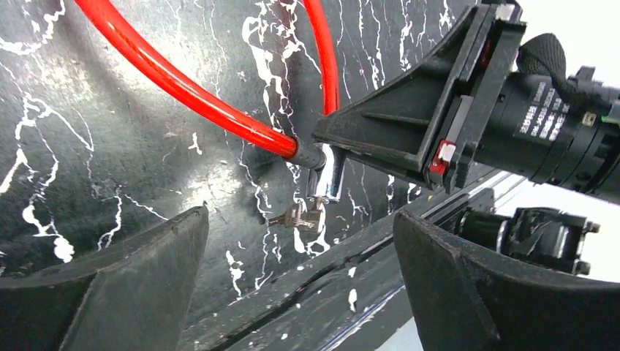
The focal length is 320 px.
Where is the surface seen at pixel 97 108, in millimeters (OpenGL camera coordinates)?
(-124, 42, -187)

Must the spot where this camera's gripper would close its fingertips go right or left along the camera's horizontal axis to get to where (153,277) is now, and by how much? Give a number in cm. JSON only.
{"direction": "left", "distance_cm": 4.5}

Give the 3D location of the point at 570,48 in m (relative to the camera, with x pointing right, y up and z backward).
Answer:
(0.438, 0.214, -0.513)

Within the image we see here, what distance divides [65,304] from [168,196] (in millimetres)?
162

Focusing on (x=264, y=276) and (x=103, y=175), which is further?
(x=264, y=276)

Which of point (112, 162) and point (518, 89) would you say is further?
point (112, 162)

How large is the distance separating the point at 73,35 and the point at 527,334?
238 millimetres

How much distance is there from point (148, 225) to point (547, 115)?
243 mm

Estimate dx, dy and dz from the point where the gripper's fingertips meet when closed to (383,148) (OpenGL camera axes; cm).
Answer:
(4.9, 3.5, -3.6)

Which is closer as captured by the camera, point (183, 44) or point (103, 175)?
point (103, 175)

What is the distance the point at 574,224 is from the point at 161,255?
0.427 meters

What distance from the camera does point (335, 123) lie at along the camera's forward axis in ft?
0.697

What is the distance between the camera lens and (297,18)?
0.869ft

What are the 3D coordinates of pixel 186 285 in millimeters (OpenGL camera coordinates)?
(-47, -42, -125)

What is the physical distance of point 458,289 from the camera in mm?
90

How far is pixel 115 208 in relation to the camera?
19.8cm

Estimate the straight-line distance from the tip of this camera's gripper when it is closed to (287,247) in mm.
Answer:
142

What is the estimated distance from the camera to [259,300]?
0.273 m

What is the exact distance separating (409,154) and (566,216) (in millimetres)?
310

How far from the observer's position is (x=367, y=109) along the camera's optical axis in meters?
0.206

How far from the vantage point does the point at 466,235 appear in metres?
0.441

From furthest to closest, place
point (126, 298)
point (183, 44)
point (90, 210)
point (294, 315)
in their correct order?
point (294, 315) > point (183, 44) > point (90, 210) > point (126, 298)

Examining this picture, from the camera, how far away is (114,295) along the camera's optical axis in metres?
0.078

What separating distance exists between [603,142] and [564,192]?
57.5 cm

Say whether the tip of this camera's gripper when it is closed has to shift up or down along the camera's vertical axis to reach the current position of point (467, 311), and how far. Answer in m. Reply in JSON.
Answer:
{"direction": "down", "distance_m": 0.018}

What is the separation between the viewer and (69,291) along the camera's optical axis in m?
0.063

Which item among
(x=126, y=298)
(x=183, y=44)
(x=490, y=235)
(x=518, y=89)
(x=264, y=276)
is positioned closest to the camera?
(x=126, y=298)
